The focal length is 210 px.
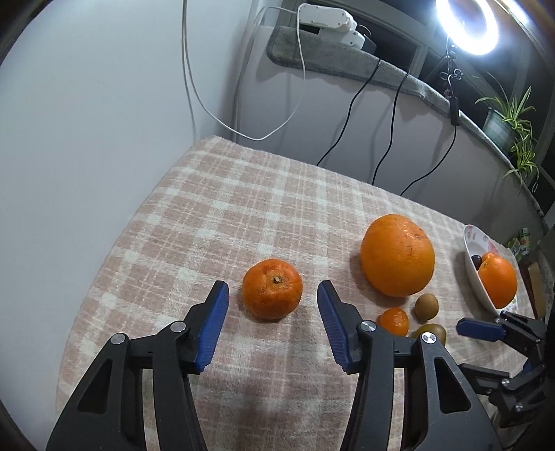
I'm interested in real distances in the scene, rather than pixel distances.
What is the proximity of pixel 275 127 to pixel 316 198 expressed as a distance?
26.8cm

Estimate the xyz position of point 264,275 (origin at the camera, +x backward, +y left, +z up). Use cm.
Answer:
(-12.4, 0.5, -2.7)

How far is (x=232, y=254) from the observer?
0.531 feet

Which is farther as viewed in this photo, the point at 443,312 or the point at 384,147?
the point at 384,147

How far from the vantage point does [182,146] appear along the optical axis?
231 mm

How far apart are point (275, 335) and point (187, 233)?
0.10 meters

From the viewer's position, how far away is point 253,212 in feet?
0.65

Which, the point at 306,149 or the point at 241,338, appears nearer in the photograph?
the point at 241,338

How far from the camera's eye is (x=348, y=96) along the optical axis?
34.5 cm

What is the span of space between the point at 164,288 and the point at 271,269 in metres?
0.08

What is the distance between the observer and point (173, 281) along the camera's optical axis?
0.14 metres

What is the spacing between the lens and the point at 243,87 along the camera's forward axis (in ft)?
1.17

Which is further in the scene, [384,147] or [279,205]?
[384,147]

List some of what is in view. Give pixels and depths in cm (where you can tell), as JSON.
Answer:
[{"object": "floral bowl", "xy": [480, 284]}, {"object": "large orange", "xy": [397, 256], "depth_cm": 13.7}, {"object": "tiny mandarin", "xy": [394, 321], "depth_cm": 13.2}]

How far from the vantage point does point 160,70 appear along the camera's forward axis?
124 millimetres

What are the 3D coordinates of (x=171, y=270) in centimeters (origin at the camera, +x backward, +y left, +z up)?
(-13.9, 7.3, -2.9)

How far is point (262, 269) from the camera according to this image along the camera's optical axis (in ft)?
0.42

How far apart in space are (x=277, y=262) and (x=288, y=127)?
1.214ft
